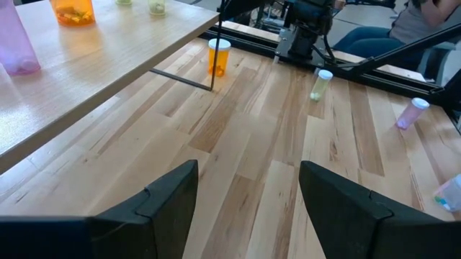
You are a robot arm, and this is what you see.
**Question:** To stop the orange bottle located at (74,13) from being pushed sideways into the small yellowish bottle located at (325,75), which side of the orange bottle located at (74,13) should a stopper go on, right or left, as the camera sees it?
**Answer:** right

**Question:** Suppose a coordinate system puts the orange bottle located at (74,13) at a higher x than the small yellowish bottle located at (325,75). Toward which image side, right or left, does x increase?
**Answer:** left

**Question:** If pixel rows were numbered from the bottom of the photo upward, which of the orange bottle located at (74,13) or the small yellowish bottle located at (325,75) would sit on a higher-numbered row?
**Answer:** the orange bottle

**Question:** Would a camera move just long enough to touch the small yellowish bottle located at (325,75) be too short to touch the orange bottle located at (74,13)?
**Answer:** no

